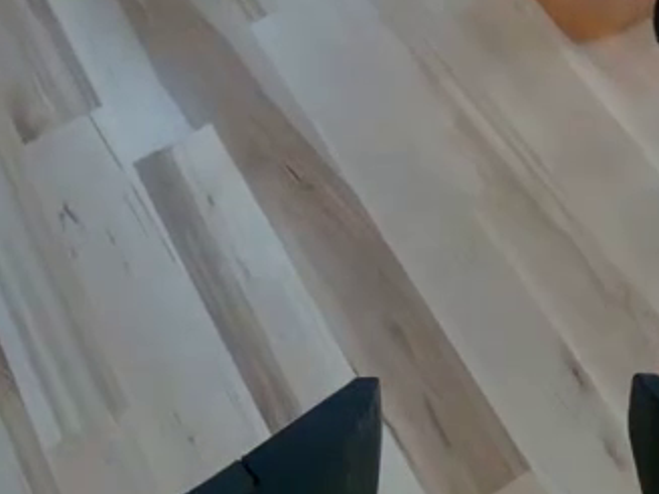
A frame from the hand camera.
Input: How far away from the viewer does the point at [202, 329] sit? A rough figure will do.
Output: The image puts the point at [202, 329] at a depth of 31 cm.
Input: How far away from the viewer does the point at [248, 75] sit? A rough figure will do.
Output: The image puts the point at [248, 75] at a depth of 36 cm.
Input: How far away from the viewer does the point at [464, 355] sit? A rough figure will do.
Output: The image puts the point at [464, 355] at a depth of 28 cm.
